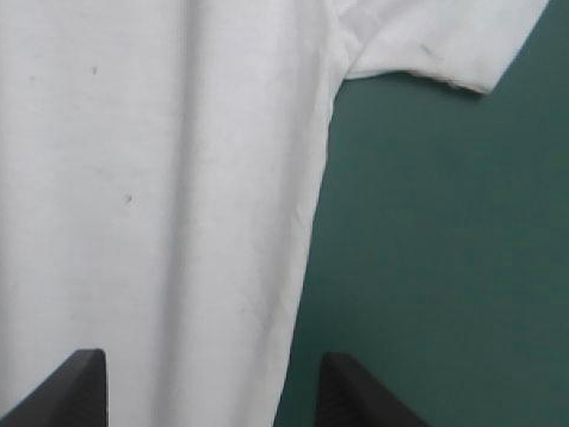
gripper lateral delta to the sleeve located at 433,41 = right 88 millimetres
the T-shirt located at 41,158 forward separation from the gripper tips along the gripper's axis = 133 millimetres
the T-shirt located at 41,158 in-plane gripper correction = left 68 millimetres, up 19 millimetres
wrist cam up-down from the gripper axis to the sleeve located at 433,41 = up 63 millimetres
